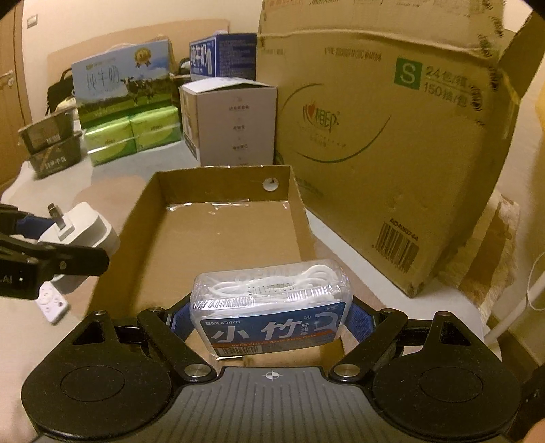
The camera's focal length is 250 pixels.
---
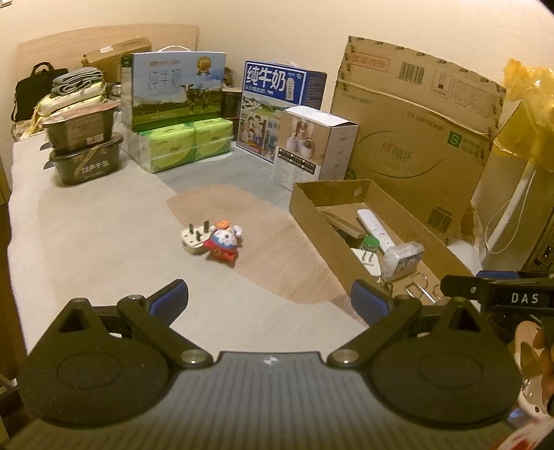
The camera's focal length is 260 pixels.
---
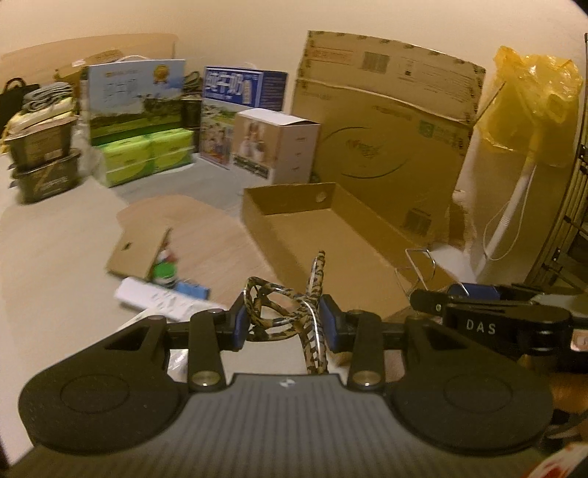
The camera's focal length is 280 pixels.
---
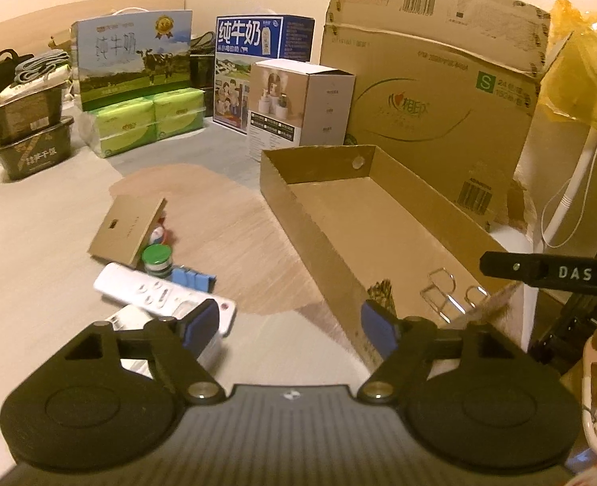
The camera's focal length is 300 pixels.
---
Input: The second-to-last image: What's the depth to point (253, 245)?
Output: 0.460 meters
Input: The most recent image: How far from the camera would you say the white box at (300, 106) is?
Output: 0.420 meters
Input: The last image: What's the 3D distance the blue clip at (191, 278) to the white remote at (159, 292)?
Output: 0.036 meters
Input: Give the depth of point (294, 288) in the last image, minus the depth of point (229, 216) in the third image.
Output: -0.217 meters
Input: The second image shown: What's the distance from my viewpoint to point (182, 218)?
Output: 0.466 meters
